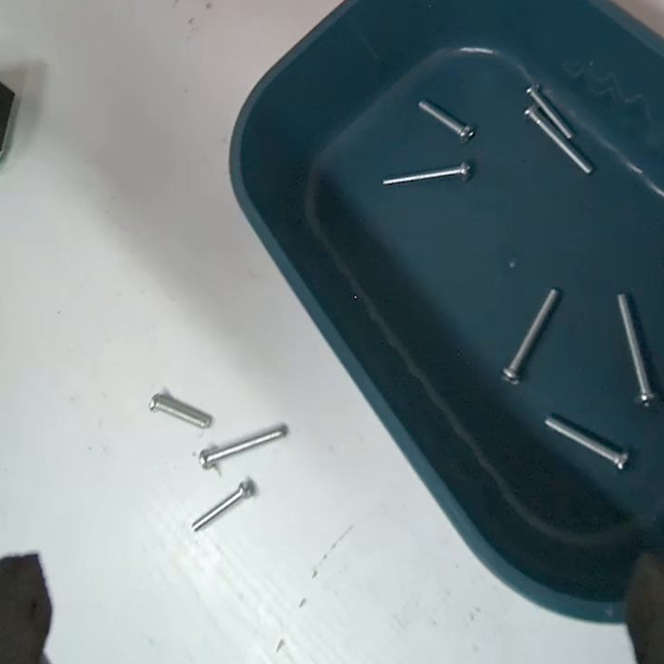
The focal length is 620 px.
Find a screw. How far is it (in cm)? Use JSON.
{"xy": [512, 372], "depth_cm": 26.9}
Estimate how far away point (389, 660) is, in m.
0.26
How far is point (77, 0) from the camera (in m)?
0.45
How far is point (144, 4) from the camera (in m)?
0.42
